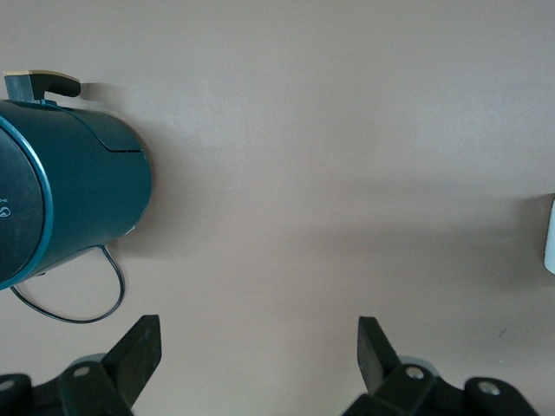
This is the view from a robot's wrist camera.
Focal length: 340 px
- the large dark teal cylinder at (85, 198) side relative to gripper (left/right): Left.
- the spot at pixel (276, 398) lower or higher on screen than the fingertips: Lower.
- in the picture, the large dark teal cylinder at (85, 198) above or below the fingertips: Above.
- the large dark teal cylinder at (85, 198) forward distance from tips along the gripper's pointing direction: 0.246 m.
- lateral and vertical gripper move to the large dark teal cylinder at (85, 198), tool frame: 0.226 m left / 0.056 m up.
